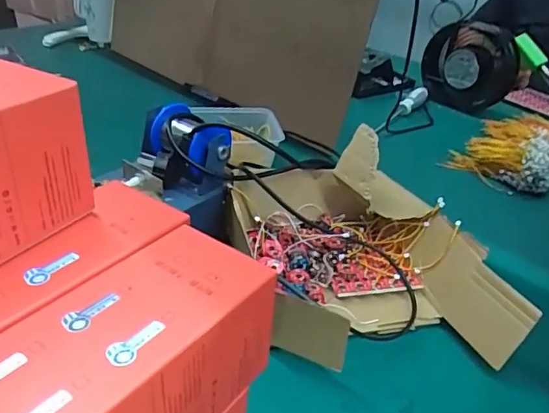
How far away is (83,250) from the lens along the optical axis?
0.30 m

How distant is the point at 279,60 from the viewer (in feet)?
4.68

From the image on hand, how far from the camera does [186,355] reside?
0.25 m

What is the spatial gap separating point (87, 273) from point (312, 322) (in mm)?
193

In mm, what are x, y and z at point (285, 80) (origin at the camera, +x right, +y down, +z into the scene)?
(32, -372, 1522)

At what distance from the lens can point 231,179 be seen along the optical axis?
55.7 centimetres

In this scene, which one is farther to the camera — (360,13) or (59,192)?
(360,13)

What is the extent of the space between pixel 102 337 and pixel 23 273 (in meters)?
0.07

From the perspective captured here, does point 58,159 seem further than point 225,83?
No

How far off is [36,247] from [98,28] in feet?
3.27

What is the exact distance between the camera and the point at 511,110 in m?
0.95

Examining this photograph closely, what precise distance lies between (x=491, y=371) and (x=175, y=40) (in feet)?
3.88

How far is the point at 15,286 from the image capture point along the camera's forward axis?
270 millimetres

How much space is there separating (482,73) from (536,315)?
2.097ft

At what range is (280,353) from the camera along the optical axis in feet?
1.48

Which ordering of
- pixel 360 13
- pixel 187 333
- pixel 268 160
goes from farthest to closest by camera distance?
pixel 360 13
pixel 268 160
pixel 187 333

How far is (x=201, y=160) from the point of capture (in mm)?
560

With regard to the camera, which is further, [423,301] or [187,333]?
[423,301]

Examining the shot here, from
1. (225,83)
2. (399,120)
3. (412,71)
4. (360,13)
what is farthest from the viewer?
(225,83)

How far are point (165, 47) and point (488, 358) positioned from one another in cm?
124.2

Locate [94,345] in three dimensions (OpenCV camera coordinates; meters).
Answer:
(-0.086, 0.066, 0.241)

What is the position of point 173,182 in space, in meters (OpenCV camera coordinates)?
(-0.110, -0.026, 0.554)

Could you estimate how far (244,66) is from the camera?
149.0cm
